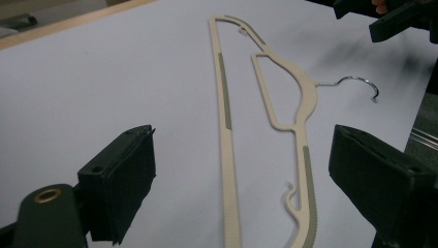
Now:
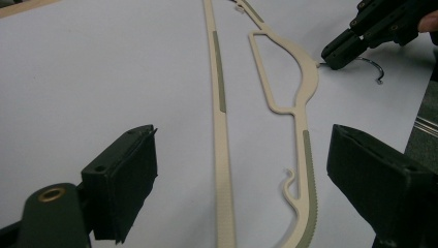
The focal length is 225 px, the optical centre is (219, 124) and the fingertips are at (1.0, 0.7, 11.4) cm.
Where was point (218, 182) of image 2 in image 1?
[225, 195]
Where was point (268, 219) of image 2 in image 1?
[271, 229]
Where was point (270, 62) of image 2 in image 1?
[271, 82]
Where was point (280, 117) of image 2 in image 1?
[281, 133]
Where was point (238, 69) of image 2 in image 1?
[242, 89]
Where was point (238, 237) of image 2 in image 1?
[243, 245]
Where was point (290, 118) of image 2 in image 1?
[291, 134]
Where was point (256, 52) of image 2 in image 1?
[259, 72]
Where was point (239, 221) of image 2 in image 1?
[244, 231]
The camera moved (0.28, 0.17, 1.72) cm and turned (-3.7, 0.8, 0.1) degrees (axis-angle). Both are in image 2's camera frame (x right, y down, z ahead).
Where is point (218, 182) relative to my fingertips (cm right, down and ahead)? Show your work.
In image 1: (225, 195)
Lens distortion: small
Without the rotation = (225, 195) rotated by (3.7, -0.8, -0.1) degrees = (222, 179)
Disparity in x = 222 - 218 = 4 px, too small to triangulate
Depth ≈ 16.8 cm
Right of the camera = (x - centre x) * depth / focal length = (218 - 219) * 16.8 / 225 = -0.1 cm
Down from the camera = (y - centre y) * depth / focal length = (182 - 124) * 16.8 / 225 = 4.3 cm
From the fingertips = (right, down, depth) - fingertips = (-0.1, 4.3, 16.8) - (1.0, 0.7, 11.4) = (-1.1, 3.6, 5.4) cm
Is that point where the fingertips would close? no
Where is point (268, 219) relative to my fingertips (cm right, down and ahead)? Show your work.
In image 1: (271, 229)
Lens distortion: small
Without the rotation = (271, 229) rotated by (3.7, -0.8, -0.1) degrees = (266, 211)
Disparity in y = 211 - 219 = -8 px, too small to triangulate
Depth ≈ 15.4 cm
Right of the camera = (x - centre x) * depth / focal length = (268 - 219) * 15.4 / 225 = 3.4 cm
Down from the camera = (y - centre y) * depth / focal length = (219 - 124) * 15.4 / 225 = 6.5 cm
From the fingertips = (right, down, depth) - fingertips = (3.4, 6.5, 15.4) - (1.0, 0.7, 11.4) = (2.4, 5.8, 4.0) cm
Is that point where the fingertips would close? no
